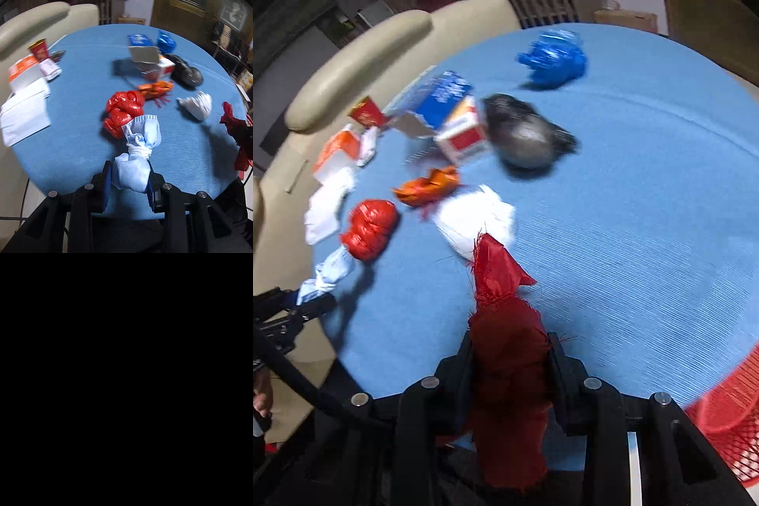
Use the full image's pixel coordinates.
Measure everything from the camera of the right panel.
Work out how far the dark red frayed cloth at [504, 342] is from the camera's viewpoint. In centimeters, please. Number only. 9
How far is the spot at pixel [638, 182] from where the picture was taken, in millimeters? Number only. 147
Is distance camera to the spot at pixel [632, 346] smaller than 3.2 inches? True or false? false
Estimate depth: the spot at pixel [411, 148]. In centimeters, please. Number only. 28
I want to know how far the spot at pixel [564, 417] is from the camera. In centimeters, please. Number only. 6
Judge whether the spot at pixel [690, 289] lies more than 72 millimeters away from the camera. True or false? true
